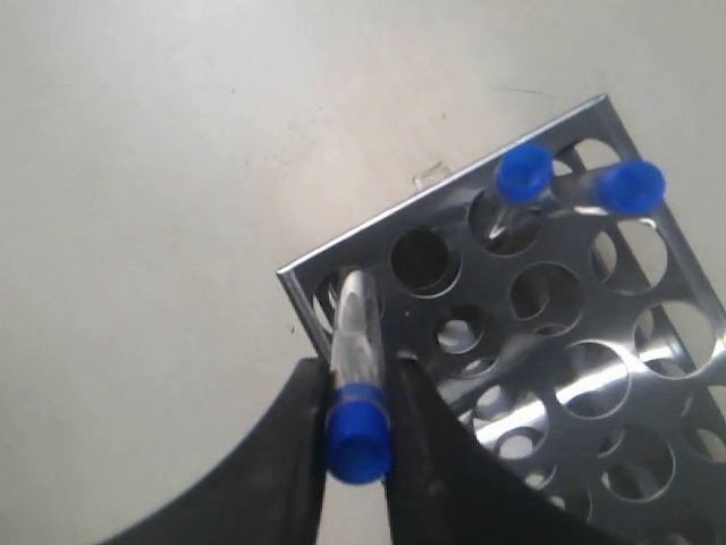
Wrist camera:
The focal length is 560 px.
<question>Depth estimate for point (585, 429), please.
A) 16.1 cm
B) 31.9 cm</question>
<answer>A</answer>
<question>Report the depth value at point (546, 244).
A) 16.1 cm
B) 10.4 cm
C) 6.8 cm
D) 4.4 cm</question>
<answer>A</answer>
<question>Say the depth of point (276, 99).
A) 14.5 cm
B) 8.3 cm
C) 25.6 cm
D) 4.7 cm</question>
<answer>C</answer>
<question>Is it point (513, 245) or point (108, 390) that's farther from the camera?
A) point (108, 390)
B) point (513, 245)</question>
<answer>A</answer>
<question>What's the distance from my viewpoint to point (148, 326)?
A) 25.7 cm
B) 15.8 cm
C) 9.7 cm</question>
<answer>A</answer>
<question>Estimate depth: point (69, 336).
A) 26.0 cm
B) 40.9 cm
C) 16.5 cm
D) 10.5 cm</question>
<answer>A</answer>
<question>Give an estimate of the distance between point (108, 390) and point (585, 429).
A) 9.8 cm
B) 20.5 cm</question>
<answer>B</answer>
<question>Between point (69, 336) and point (276, 99), what's the distance?
A) 29.1 cm
B) 58.4 cm
C) 14.5 cm
D) 7.2 cm</question>
<answer>C</answer>
